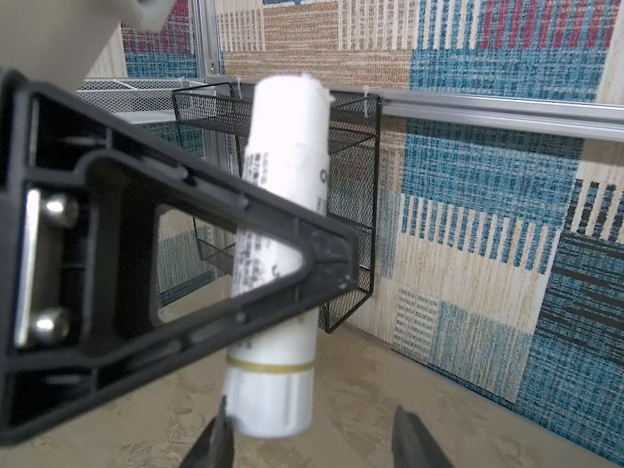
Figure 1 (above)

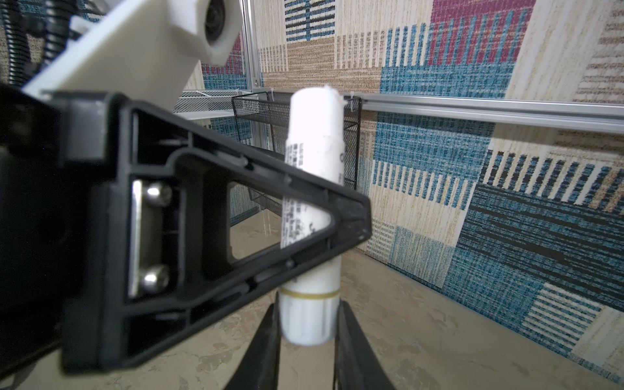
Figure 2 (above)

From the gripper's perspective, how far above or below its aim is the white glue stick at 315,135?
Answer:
Up: 0.07 m
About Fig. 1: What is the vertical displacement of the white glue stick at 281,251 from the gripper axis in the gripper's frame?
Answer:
Up: 0.04 m
